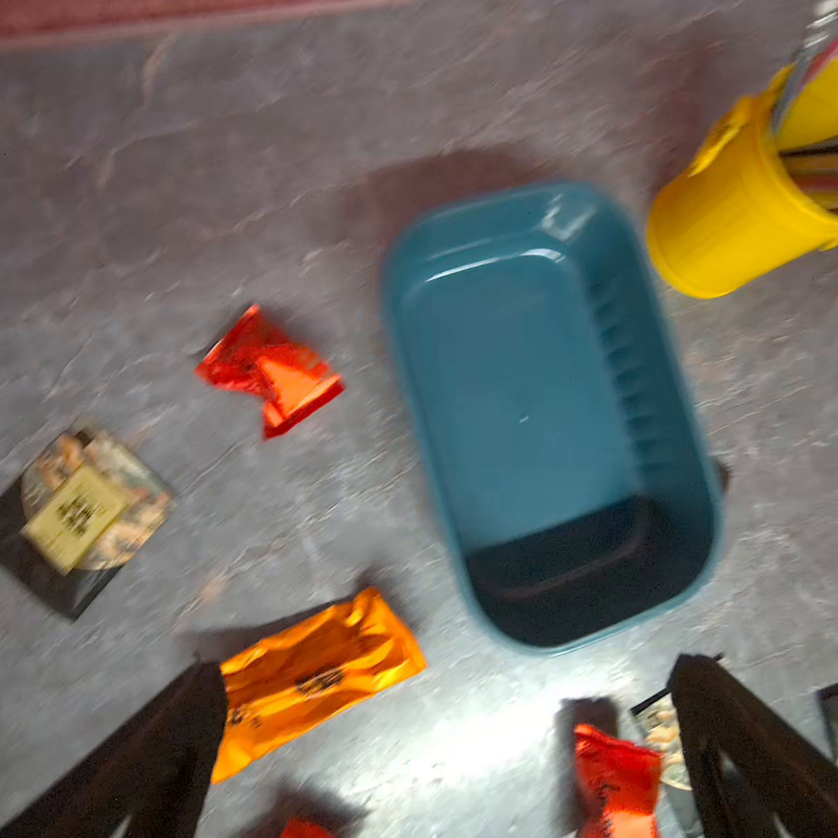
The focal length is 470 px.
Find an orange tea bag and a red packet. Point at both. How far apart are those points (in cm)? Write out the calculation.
Orange tea bag: at (350, 650), depth ≈ 28.8 cm
Red packet: at (271, 368), depth ≈ 26.7 cm
Offset across the image ≈ 16.5 cm
Depth offset = 28.8 - 26.7 = 2.1 cm
Straight-line distance = √(offset across the image² + depth offset²) = √(16.5² + 2.1²) = 16.6 cm
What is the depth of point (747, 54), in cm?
38.9
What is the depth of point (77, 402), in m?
0.292
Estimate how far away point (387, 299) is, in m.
0.261
